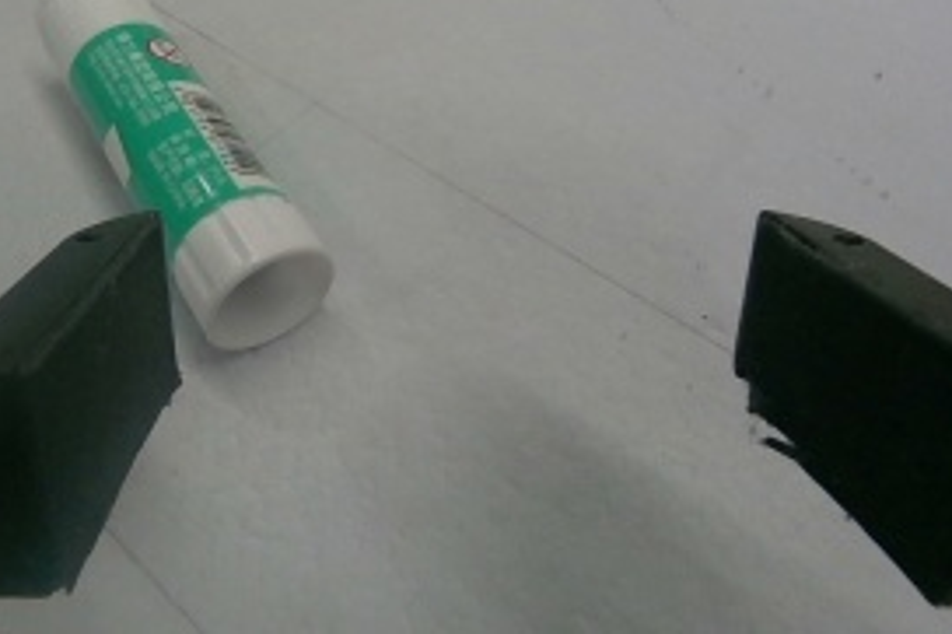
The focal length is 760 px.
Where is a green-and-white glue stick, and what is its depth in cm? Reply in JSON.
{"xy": [180, 183], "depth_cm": 13.5}
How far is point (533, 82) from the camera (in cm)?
18.6
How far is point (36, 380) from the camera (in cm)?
6.3
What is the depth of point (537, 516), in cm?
12.4
